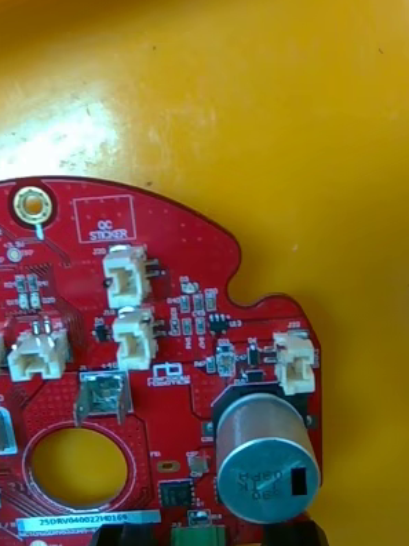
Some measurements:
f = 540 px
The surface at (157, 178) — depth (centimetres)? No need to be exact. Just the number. 10
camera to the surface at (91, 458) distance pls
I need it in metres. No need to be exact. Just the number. 0.10
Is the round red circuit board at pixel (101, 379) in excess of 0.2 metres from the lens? No.
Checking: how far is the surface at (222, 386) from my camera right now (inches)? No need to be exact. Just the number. 4
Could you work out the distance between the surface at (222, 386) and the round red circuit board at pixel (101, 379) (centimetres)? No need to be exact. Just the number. 2
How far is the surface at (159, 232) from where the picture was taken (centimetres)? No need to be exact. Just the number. 9
